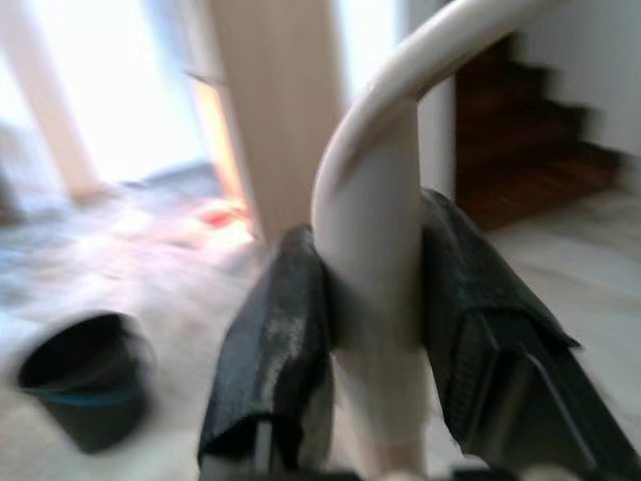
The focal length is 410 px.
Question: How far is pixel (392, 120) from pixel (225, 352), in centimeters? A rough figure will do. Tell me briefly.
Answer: About 4 cm, straight-line.

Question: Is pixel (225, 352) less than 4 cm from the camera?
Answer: no

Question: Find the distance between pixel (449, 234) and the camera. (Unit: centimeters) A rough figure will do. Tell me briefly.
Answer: Maybe 7 cm.

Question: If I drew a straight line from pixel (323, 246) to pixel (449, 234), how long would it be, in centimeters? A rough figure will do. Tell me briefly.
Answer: Looks like 2 cm.

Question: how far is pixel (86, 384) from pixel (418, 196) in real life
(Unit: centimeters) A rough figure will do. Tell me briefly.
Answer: approx 99 cm

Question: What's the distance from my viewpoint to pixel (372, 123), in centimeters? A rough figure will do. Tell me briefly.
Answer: Maybe 6 cm.

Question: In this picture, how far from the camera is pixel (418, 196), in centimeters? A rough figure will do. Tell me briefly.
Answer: Roughly 7 cm.

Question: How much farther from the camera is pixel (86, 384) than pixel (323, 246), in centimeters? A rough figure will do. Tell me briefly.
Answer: Estimated 78 cm.

